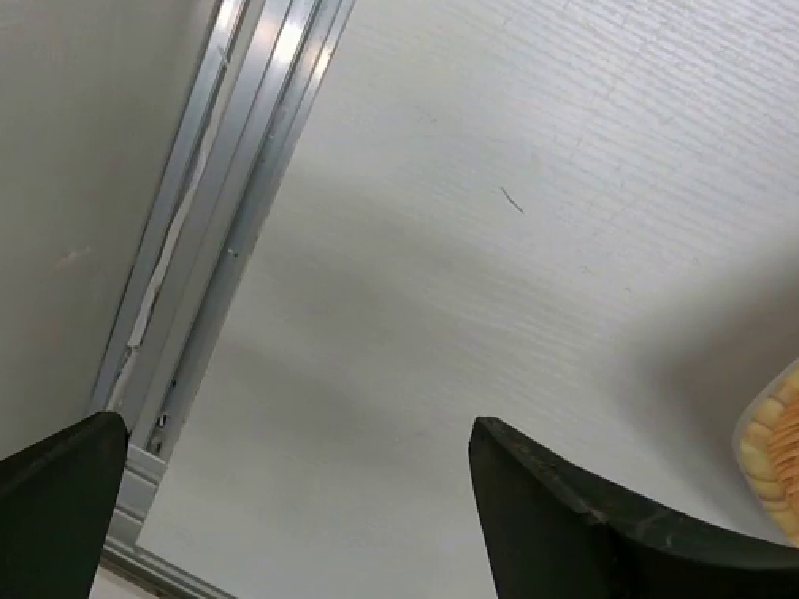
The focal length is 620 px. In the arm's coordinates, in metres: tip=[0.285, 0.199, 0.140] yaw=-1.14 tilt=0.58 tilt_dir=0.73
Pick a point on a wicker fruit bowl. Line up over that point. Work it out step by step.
Wicker fruit bowl: pixel (788, 428)
Going straight down, the gripper lands at: (364, 300)
Error right in the picture ≈ 0.149 m
Error up in the picture ≈ -0.025 m
Picture right, in the arm's axes = (cos(yaw), sin(yaw)) = (cos(-1.14), sin(-1.14)) = (0.418, -0.909)
Picture up, in the arm's axes = (-sin(yaw), cos(yaw)) = (0.909, 0.418)
Move = error right * picture right + error up * picture up = 0.149 * (0.418, -0.909) + (-0.025) * (0.909, 0.418) = (0.040, -0.146) m
Target = tip + move = (0.285, 0.199) + (0.040, -0.146) = (0.325, 0.053) m
Distance to move = sqrt(0.040^2 + (-0.146)^2) = 0.151 m
Lined up already (within 0.02 m)? 0.151 >= 0.02, so no
